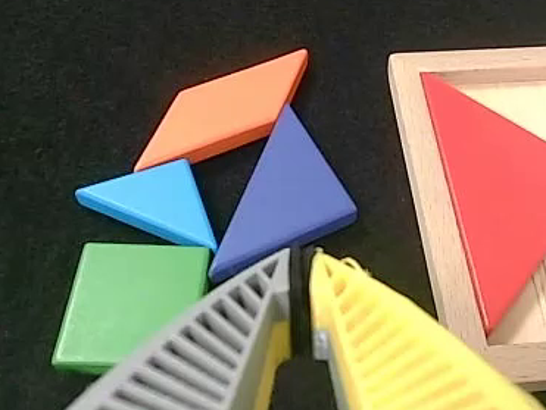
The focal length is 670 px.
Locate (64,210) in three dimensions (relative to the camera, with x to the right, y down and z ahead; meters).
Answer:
(-0.061, 0.001, 0.203)

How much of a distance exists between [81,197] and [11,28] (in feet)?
0.269

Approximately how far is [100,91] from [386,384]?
16.2cm

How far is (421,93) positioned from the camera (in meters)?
0.216

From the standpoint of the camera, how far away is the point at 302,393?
175 millimetres

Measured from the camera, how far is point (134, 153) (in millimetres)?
213

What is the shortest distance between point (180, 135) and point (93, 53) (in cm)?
5.3

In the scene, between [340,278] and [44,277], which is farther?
[44,277]

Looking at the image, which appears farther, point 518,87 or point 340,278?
point 518,87

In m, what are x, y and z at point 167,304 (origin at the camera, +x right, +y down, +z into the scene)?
(-0.027, 0.025, 0.177)

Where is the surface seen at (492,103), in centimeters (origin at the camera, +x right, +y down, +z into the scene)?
(7.5, -3.4, 22.1)

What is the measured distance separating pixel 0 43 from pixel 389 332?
0.189 meters

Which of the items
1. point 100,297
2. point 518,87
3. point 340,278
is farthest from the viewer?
point 518,87

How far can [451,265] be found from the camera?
183 millimetres

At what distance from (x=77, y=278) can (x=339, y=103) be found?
0.099 meters

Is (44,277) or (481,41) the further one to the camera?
(481,41)

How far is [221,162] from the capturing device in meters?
0.211

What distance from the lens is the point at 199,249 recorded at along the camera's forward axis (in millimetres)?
185

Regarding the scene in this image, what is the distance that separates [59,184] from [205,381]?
0.127 metres

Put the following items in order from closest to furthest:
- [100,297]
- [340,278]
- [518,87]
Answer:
[340,278], [100,297], [518,87]

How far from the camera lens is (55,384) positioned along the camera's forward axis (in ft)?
0.581

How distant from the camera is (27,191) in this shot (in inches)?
8.14

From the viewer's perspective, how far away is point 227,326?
0.362 ft
